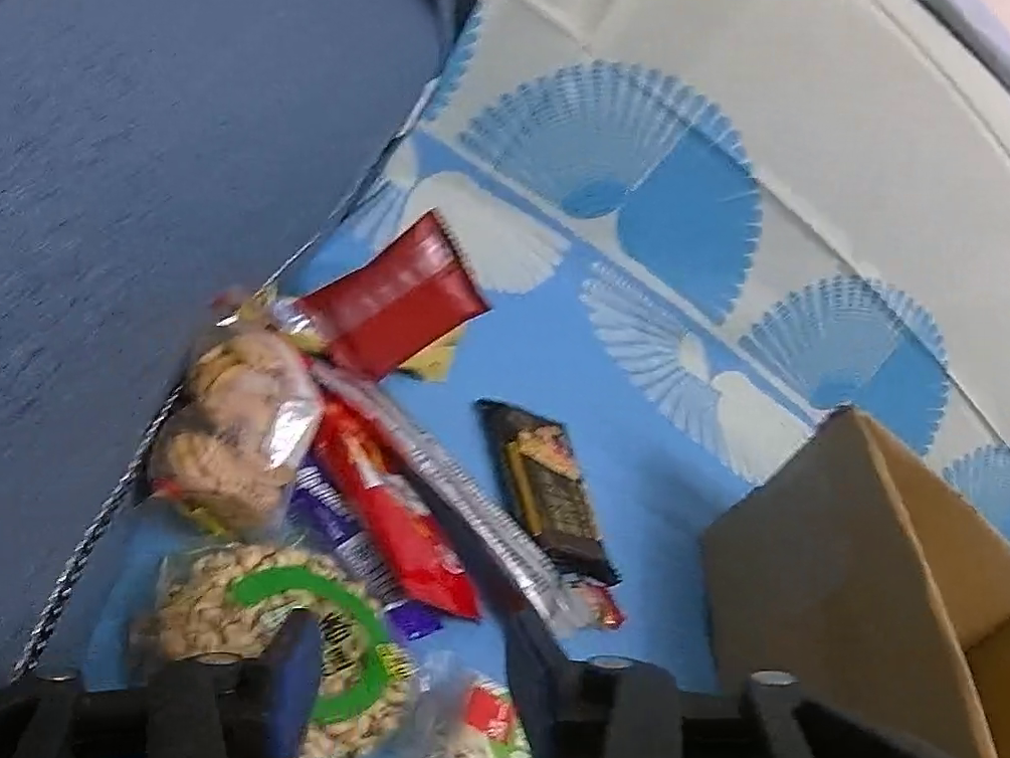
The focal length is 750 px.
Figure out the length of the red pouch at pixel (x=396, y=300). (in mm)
roughly 79 mm

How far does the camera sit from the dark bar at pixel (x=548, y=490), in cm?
roughly 37.0 cm

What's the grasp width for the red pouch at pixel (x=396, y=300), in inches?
roughly 2.0 in

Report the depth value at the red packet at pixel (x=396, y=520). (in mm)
roughly 280 mm

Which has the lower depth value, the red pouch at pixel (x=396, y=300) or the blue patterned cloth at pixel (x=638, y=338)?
the red pouch

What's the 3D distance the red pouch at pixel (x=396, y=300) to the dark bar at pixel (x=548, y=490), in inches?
roughly 4.7 in

